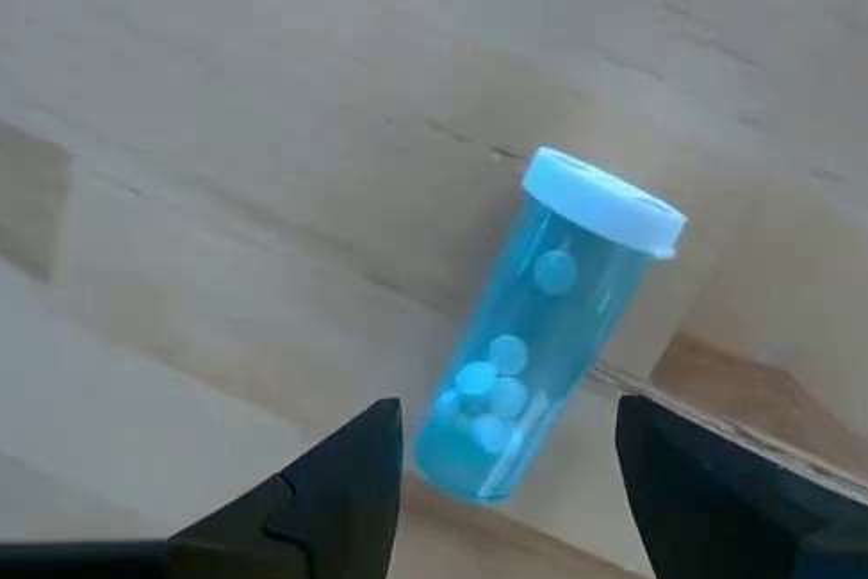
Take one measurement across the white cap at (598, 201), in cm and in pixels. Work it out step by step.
True size ≈ 2.6 cm
Edge pixels: (528, 166), (676, 240)
Size in pixels = √((676 - 528)² + (240 - 166)²) = 165 px
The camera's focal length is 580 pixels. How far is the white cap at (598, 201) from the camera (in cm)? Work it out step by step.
Depth = focal length × true size / size in pixels = 580 × 2.6 / 165 = 9.1 cm
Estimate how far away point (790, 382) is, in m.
0.115
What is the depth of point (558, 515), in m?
0.131
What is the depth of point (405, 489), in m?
0.134
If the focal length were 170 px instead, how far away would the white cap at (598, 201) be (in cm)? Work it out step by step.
Depth = focal length × true size / size in pixels = 170 × 2.6 / 165 = 2.7 cm
